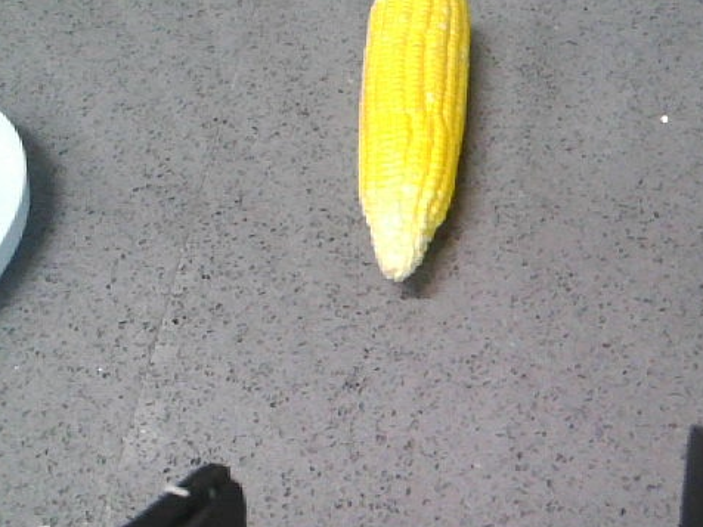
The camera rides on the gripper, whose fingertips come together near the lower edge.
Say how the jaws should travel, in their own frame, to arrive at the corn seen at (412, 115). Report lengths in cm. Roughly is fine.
2 centimeters to the left, 4 centimeters up, 23 centimeters forward
